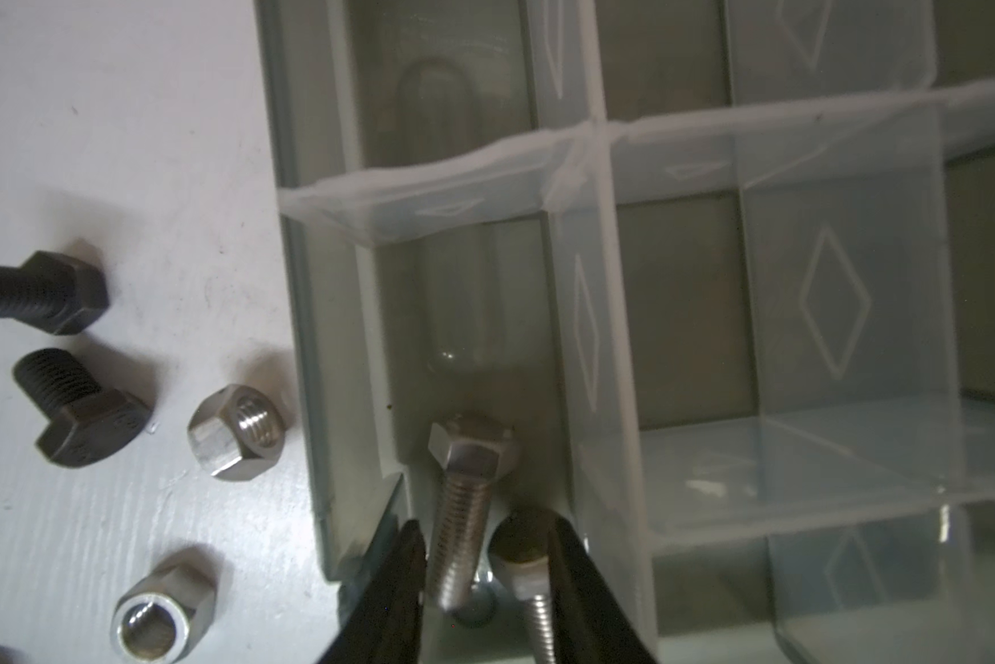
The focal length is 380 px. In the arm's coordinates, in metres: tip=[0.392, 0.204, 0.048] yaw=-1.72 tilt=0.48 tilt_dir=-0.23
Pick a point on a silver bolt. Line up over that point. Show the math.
Silver bolt: at (475, 449)
Going straight down, the gripper lands at: (481, 516)
Gap right in the picture: about -0.002 m
Gap up in the picture: about 0.018 m
Picture right, in the arm's axes = (cos(yaw), sin(yaw)) = (cos(-1.72), sin(-1.72)) = (-0.149, -0.989)
Picture up, in the arm's axes = (-sin(yaw), cos(yaw)) = (0.989, -0.149)
Move = gap right * picture right + gap up * picture up = -0.002 * (-0.149, -0.989) + 0.018 * (0.989, -0.149) = (0.018, -0.001) m
Goal = tip + move = (0.392, 0.204) + (0.018, -0.001) = (0.410, 0.203) m
Distance to move = sqrt(0.018^2 + (-0.001)^2) = 0.018 m
Lined up before the move (within 0.02 m)? 0.018 < 0.02, so yes
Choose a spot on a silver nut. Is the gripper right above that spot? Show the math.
Silver nut: at (235, 427)
Going straight down, the gripper lands at: (481, 516)
Gap right in the picture: about -0.068 m
Gap up in the picture: about 0.023 m
Picture right, in the arm's axes = (cos(yaw), sin(yaw)) = (cos(-1.72), sin(-1.72)) = (-0.149, -0.989)
Picture up, in the arm's axes = (-sin(yaw), cos(yaw)) = (0.989, -0.149)
Move = gap right * picture right + gap up * picture up = -0.068 * (-0.149, -0.989) + 0.023 * (0.989, -0.149) = (0.033, 0.064) m
Goal = tip + move = (0.392, 0.204) + (0.033, 0.064) = (0.425, 0.268) m
Distance to move = sqrt(0.033^2 + 0.064^2) = 0.072 m
Lined up (within 0.02 m)? 0.072 >= 0.02, so no
